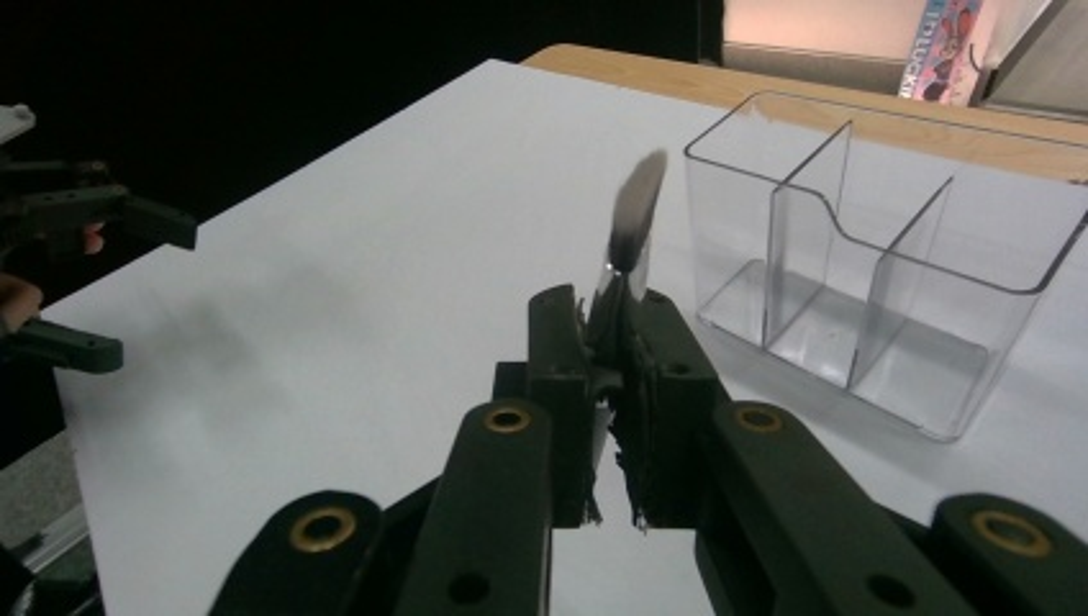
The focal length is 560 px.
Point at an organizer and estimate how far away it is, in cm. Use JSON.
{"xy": [850, 198], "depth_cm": 25.4}
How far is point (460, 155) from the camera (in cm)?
49.2
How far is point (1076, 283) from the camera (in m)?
0.262
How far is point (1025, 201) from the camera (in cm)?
20.4
